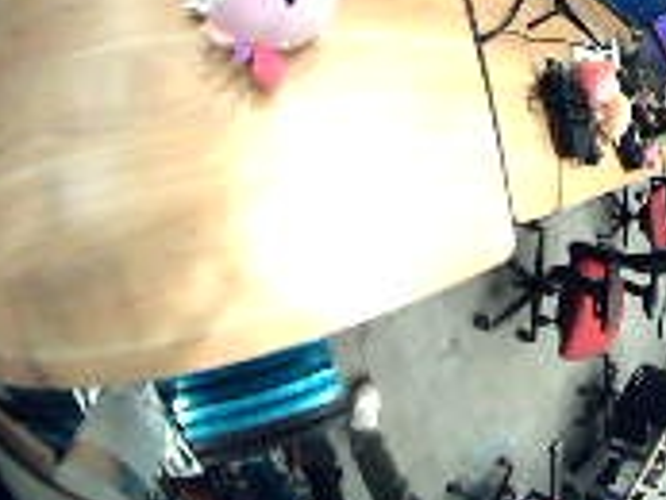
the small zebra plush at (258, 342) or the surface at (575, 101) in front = Small zebra plush not found
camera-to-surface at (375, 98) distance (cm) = 29.5
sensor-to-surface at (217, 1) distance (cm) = 19.2
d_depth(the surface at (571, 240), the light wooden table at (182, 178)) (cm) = 122.1
